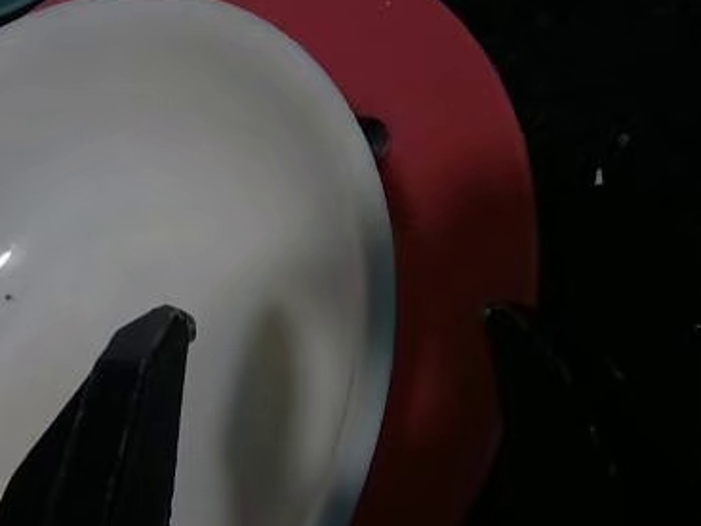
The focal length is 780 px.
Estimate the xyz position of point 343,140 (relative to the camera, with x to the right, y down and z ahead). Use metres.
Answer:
(-0.001, -0.021, 0.132)

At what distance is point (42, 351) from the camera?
18.9 centimetres

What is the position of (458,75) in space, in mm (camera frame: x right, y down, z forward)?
(25, -43, 177)

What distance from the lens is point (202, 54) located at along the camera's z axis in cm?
16.0

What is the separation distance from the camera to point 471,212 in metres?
0.164

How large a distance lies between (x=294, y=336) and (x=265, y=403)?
15 mm

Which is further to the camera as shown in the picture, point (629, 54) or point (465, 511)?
point (629, 54)

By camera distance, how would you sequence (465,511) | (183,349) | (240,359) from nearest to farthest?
(183,349), (465,511), (240,359)

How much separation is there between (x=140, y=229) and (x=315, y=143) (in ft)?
0.222

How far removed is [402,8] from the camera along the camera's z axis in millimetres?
191

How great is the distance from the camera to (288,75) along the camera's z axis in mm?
142

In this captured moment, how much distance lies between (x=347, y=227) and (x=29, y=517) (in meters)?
0.072

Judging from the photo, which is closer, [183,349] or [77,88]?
[183,349]

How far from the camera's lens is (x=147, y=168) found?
187mm

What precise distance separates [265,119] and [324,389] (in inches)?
2.18

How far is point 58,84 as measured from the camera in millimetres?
179

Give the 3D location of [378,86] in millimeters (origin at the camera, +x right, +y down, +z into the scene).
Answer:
(7, -43, 188)

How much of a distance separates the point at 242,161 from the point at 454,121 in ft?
0.158

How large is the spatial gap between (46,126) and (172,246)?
45mm

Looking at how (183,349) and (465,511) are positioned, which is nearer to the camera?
(183,349)

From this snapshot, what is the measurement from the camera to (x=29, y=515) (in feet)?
0.234

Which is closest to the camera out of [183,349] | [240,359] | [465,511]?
[183,349]

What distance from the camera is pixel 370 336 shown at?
11.6cm
